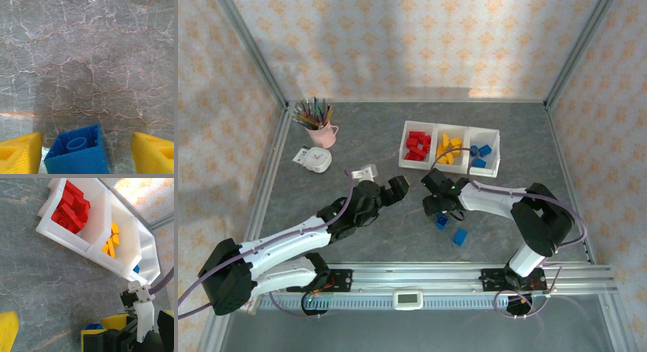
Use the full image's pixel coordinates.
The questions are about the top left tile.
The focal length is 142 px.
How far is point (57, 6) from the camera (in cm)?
9.6
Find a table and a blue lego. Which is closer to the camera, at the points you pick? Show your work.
Table: pixel (85, 54), depth ≈ 9.8 cm
Blue lego: pixel (76, 154), depth ≈ 7.2 cm
Compare the depths: 7.2 < 9.8
Answer: blue lego
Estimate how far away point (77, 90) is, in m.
0.101
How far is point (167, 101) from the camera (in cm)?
9.8
